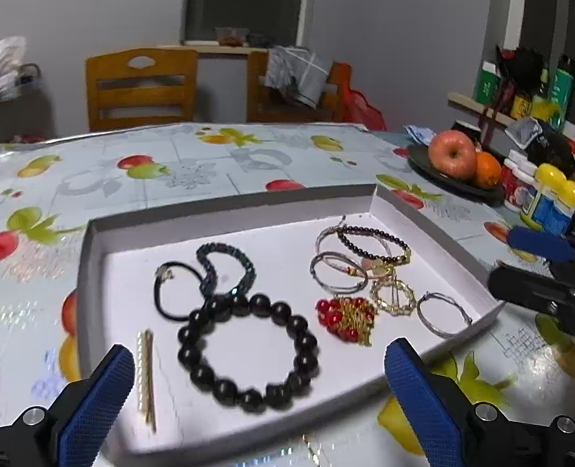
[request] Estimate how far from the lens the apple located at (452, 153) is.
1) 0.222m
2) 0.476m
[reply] 2) 0.476m
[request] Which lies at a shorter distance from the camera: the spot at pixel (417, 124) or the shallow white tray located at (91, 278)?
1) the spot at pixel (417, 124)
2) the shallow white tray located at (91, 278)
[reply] 2) the shallow white tray located at (91, 278)
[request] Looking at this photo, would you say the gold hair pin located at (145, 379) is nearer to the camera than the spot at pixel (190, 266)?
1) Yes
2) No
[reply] 1) Yes
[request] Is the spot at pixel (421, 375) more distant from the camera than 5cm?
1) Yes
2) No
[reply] 1) Yes
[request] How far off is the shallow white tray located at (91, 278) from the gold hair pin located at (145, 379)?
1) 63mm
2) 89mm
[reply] 2) 89mm
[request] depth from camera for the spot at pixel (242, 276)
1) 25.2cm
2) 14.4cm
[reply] 1) 25.2cm
